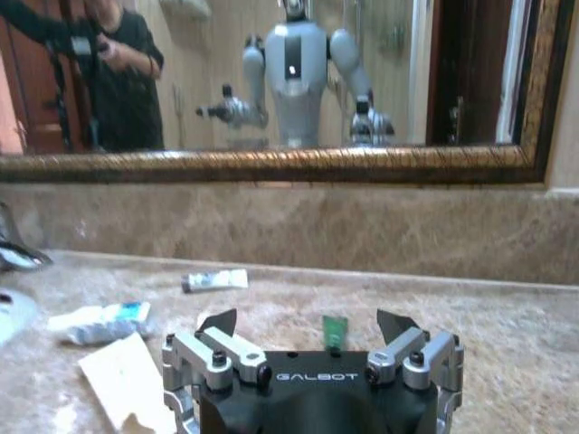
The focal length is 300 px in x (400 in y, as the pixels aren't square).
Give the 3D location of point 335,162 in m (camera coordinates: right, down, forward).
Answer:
(0.075, -0.082, 0.522)

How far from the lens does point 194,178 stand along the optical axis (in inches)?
23.55

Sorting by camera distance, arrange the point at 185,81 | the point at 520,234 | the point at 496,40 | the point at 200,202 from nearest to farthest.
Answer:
the point at 520,234
the point at 200,202
the point at 496,40
the point at 185,81

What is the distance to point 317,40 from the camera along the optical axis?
1.272 meters

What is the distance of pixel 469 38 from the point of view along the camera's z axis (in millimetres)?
1282

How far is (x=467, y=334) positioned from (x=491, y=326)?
0.045m

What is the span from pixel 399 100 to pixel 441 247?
2503mm

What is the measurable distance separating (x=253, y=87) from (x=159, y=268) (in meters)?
1.002

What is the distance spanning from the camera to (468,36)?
129.6 centimetres

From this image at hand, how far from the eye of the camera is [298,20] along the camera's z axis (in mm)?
1281

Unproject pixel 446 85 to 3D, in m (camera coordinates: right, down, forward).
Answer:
(0.743, -0.504, 1.417)

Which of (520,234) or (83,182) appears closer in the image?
(520,234)

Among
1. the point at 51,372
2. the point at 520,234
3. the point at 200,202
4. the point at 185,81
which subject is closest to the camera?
the point at 51,372

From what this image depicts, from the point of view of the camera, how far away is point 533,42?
1.333 ft

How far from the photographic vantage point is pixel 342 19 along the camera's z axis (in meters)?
2.726

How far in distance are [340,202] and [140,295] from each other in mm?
385

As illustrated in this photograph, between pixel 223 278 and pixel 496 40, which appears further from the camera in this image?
pixel 496 40

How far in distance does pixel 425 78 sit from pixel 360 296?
5.375 ft

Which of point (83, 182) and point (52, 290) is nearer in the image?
point (52, 290)

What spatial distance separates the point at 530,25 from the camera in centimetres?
40.2

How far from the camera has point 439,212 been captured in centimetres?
50.7

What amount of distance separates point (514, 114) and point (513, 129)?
1.8 centimetres

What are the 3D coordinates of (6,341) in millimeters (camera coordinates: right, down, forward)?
(-426, 131, 436)
